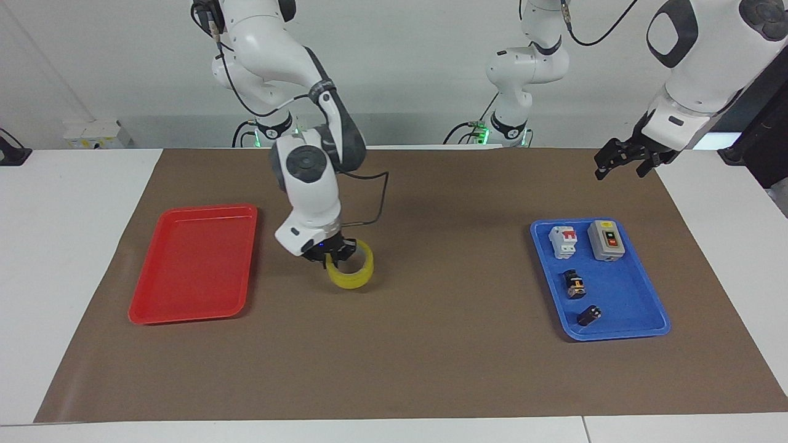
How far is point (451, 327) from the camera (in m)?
0.895
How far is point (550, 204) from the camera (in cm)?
111.4
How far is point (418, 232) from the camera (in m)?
1.056
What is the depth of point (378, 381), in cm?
82.2
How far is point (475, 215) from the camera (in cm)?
109.5
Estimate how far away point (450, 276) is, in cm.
97.6
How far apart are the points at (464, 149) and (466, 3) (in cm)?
66.4
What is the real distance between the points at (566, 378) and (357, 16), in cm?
143.9
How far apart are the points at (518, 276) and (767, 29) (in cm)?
65.2
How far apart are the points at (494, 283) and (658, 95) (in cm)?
53.5
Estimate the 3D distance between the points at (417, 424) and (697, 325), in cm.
72.3
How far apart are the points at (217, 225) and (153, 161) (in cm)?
36.3
